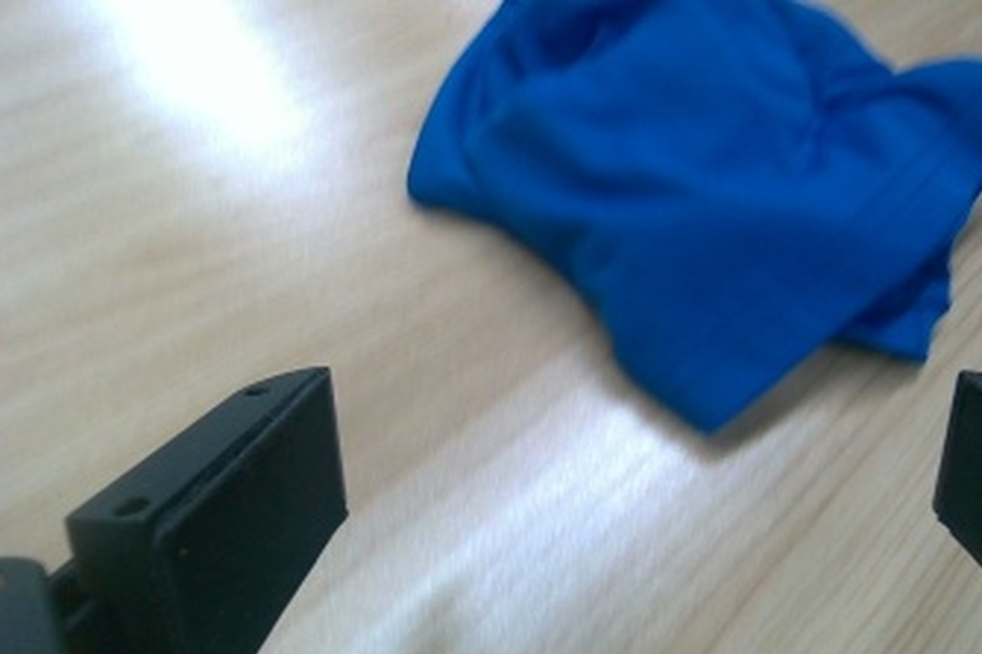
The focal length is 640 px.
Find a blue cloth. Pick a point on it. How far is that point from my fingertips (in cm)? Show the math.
Where the fingertips would meet: at (637, 394), depth: about 11.4 cm
Blue cloth: at (737, 174), depth: about 17.0 cm
Ahead = object depth - fingertip depth = 17.0 - 11.4 = 5.6 cm
Right of the fingertips: about 3.2 cm
Down from the fingertips: about -5.5 cm
Distance = sqrt(ahead^2 + right^2 + down^2) = sqrt(5.6^2 + 3.2^2 + (-5.5)^2) = 8.5 cm
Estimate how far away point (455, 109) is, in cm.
20.7
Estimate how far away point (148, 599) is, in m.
0.058
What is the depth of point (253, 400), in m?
0.080
